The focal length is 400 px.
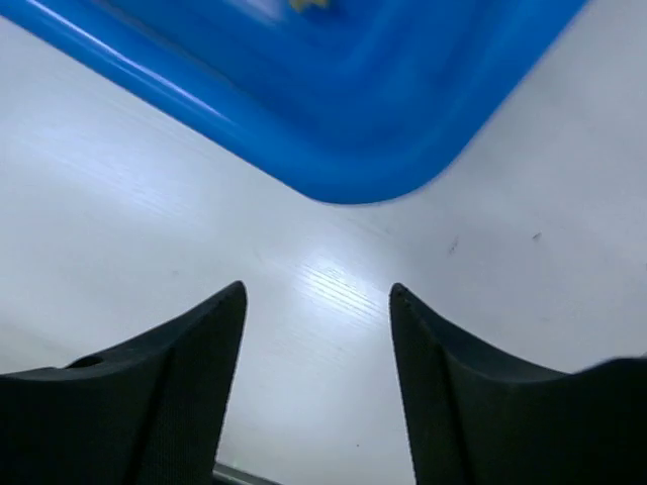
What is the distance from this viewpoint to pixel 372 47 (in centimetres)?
25.2

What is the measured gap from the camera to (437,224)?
0.315 meters

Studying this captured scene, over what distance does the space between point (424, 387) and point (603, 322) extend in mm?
353

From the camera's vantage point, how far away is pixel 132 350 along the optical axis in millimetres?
85

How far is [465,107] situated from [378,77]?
0.124m

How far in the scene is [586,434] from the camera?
3.9 cm

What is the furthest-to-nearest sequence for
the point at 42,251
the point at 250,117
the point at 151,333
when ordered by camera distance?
the point at 42,251
the point at 250,117
the point at 151,333

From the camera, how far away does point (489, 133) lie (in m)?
0.287

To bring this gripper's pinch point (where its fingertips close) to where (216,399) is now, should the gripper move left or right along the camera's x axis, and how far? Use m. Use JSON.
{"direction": "left", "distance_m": 0.027}

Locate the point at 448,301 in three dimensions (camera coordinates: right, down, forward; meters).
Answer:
(0.101, 0.054, 0.345)

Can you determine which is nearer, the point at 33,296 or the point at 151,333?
the point at 151,333

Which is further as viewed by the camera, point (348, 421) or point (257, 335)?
point (348, 421)

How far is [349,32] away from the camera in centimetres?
25.1

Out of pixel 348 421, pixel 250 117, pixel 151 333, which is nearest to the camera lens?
pixel 151 333

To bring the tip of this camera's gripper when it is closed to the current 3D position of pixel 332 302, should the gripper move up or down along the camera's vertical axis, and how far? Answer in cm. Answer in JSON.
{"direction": "down", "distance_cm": 3.5}

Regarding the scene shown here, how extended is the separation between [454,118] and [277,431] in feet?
1.219

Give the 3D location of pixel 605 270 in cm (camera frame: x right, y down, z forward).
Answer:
(23.4, 2.6, 33.7)

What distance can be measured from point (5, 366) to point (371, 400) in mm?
348

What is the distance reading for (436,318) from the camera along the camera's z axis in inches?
4.20

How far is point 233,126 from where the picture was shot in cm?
14.1

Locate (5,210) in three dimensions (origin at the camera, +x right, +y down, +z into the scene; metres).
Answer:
(-0.251, -0.022, 0.301)

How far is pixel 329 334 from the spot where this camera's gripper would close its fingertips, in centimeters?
21.8

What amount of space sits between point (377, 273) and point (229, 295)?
0.214 meters

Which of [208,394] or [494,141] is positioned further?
[494,141]

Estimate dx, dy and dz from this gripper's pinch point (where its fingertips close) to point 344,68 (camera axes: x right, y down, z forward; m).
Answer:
(0.013, -0.130, 0.107)

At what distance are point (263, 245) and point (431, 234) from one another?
0.443 feet

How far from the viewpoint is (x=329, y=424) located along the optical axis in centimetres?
40.4
